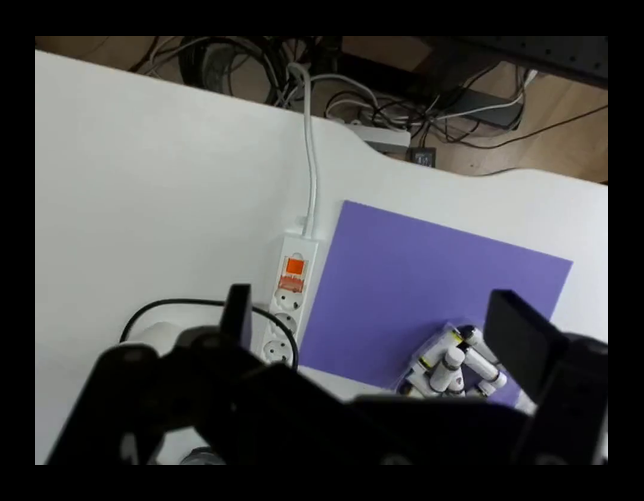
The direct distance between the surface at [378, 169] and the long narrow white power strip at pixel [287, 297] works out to 21.5 centimeters.
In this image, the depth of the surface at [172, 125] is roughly 58.2 centimeters.
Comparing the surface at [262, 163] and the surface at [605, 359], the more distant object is the surface at [262, 163].
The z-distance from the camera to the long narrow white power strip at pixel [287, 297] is 60.8 centimeters.
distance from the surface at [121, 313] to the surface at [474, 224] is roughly 52.4 centimeters
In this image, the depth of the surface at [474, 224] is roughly 61.5 centimeters.
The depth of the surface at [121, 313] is 63.7 centimeters.
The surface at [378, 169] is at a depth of 59.9 centimeters.
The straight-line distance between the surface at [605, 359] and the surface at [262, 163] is 52.3 centimeters.
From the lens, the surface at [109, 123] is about 58.0 centimeters away.
